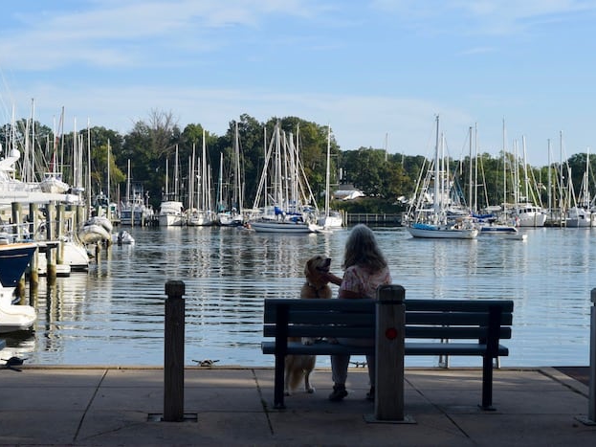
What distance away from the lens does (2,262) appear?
3204 centimetres

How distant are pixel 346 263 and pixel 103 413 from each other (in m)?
2.74

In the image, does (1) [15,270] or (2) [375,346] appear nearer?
(2) [375,346]

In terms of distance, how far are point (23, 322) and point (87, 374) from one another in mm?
11508

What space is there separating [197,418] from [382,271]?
93.5 inches

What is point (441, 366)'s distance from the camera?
1218cm

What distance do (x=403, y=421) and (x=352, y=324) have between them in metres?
1.02

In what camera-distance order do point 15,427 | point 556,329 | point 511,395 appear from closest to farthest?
point 15,427
point 511,395
point 556,329

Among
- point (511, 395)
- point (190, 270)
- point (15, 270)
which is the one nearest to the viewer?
point (511, 395)

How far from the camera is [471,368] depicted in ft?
37.5

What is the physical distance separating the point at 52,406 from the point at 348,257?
10.2ft

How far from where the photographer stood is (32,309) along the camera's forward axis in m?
22.2

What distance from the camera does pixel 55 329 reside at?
24.2m

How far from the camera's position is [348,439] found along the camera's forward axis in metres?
8.04

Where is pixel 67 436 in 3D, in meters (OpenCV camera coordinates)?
(-1.82, 1.68, 7.90)

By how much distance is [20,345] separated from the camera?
2106 cm

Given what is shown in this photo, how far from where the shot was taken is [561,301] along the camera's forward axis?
33737mm

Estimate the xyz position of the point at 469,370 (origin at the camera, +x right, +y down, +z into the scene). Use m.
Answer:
(1.94, 1.67, 11.36)

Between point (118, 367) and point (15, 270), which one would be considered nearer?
point (118, 367)

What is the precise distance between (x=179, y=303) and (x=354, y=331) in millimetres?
1728

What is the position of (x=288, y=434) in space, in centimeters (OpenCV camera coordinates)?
(-8, 172, 820)

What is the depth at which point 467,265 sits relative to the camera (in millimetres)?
55080

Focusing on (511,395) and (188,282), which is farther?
(188,282)
